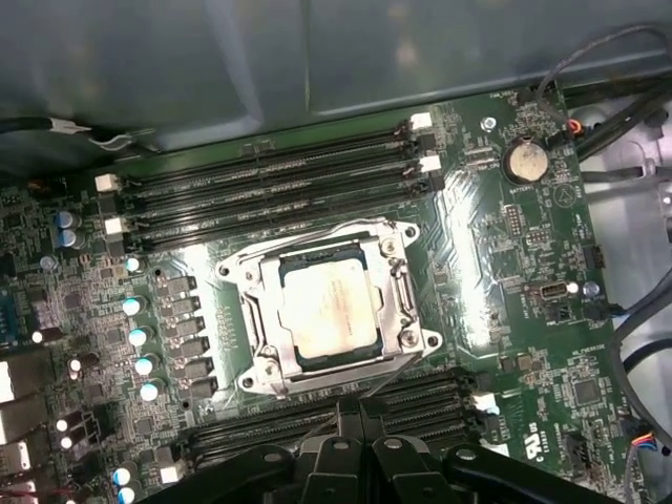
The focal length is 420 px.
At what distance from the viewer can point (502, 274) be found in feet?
0.698

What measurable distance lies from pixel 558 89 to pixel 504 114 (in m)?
0.032

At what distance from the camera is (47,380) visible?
0.645 ft

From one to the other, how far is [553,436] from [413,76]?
19.1 centimetres

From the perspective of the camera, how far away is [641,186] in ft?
0.764

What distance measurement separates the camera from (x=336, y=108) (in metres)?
0.200

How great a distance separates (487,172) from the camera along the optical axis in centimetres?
21.3

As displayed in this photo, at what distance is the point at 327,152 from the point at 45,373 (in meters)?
0.171

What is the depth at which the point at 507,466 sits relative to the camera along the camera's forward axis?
0.336 ft

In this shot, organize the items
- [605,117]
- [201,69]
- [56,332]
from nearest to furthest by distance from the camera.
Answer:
[201,69] < [56,332] < [605,117]

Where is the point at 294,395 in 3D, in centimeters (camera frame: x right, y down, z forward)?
(-1.9, 6.8, 20.4)

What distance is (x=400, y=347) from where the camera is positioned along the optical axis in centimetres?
20.3

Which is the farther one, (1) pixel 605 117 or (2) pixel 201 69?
(1) pixel 605 117

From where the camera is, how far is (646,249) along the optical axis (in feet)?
0.761

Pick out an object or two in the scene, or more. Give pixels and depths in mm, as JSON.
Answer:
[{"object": "lowered cover", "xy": [397, 285], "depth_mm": 204}, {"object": "cpu", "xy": [327, 307], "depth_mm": 199}]

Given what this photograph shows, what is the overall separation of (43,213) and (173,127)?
0.079m

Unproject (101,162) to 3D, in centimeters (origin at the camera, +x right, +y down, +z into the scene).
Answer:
(-11.3, -4.6, 20.1)

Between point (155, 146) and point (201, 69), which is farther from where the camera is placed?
point (155, 146)
